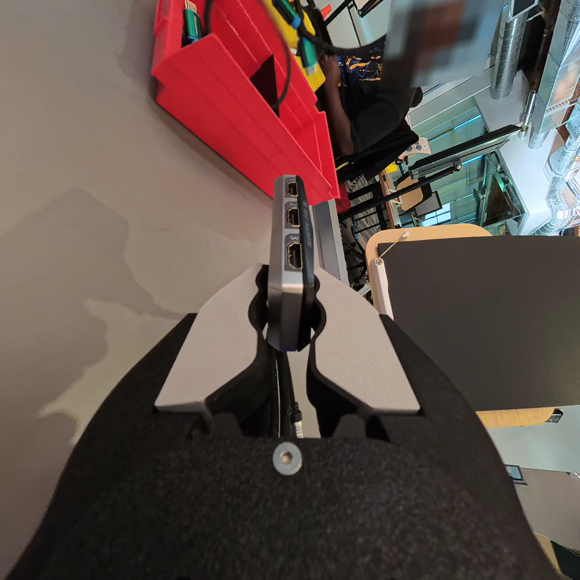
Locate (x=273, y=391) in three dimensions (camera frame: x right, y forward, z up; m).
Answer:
(-0.019, 0.275, -0.114)

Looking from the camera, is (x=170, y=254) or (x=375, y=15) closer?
(x=170, y=254)

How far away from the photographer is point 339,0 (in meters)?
3.205

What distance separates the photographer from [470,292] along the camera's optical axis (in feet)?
1.364

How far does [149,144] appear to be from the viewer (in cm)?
25.1

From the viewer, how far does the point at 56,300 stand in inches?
6.34

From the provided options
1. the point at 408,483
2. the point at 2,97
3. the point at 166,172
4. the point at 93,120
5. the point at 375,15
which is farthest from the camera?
the point at 375,15

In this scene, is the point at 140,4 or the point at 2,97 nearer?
the point at 2,97

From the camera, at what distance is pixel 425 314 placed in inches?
15.87

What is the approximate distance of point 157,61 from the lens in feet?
0.762

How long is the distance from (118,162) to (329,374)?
26.2cm

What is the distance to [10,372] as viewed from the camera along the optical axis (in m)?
0.137

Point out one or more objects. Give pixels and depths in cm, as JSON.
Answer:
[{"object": "grey HDMI switch", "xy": [290, 251], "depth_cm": 10.1}, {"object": "grey tabletop", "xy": [93, 156], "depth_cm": 20.3}]

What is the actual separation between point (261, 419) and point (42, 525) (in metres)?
0.246

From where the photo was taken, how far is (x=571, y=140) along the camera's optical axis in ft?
10.938

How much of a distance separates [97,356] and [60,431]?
0.152ft

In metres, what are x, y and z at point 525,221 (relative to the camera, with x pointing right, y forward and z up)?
(4.145, 4.289, 1.201)

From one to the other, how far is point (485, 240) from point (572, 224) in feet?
18.736
